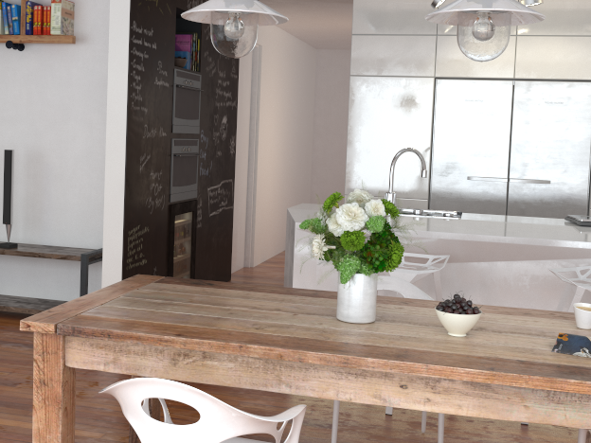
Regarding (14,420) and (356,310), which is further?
(14,420)

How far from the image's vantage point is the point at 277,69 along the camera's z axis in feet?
29.6

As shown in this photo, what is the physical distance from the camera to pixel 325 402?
433 cm

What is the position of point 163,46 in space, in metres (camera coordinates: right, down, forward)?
(-0.91, -1.21, 5.72)

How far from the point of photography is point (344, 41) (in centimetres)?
1003

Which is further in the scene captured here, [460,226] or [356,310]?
[460,226]

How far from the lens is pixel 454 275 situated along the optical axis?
15.0ft

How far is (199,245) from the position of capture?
267 inches

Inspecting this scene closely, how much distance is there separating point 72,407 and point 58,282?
345cm

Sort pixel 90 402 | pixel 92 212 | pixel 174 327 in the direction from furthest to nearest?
1. pixel 92 212
2. pixel 90 402
3. pixel 174 327

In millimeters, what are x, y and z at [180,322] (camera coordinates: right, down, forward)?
(-370, 323, 2696)

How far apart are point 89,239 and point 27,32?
152 centimetres

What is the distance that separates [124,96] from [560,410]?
11.9 ft

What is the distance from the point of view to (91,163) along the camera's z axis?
5.88 meters

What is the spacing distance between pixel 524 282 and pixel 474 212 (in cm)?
190

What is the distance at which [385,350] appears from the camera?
97.3 inches

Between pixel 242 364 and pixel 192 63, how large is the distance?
427cm

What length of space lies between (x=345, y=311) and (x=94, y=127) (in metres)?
3.56

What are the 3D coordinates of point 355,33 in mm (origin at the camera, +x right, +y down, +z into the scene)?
(457, -1431, 6368)

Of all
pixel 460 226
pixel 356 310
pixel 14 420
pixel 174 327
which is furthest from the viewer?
pixel 460 226

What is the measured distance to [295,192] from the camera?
10346mm

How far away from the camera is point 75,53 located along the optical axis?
5830mm

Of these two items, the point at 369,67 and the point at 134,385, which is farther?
the point at 369,67
